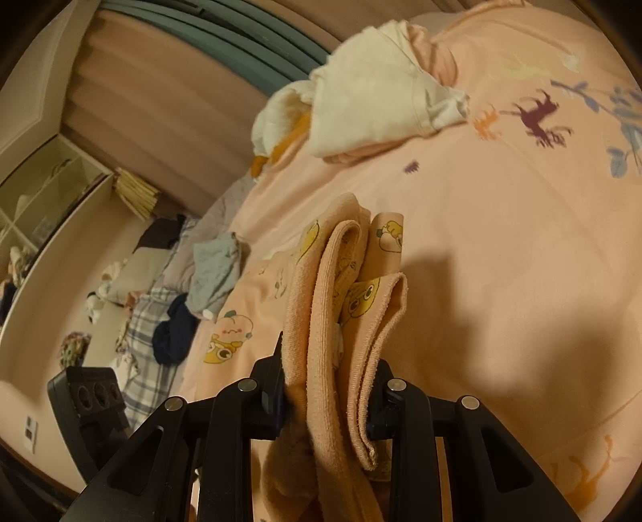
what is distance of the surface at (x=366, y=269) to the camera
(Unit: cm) about 12 cm
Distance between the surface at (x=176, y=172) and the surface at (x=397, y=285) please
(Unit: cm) about 175 cm
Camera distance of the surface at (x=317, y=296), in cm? about 9 cm
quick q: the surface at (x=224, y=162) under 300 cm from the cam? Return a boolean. true
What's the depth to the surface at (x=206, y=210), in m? about 1.60 m
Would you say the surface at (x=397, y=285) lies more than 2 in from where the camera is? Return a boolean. true
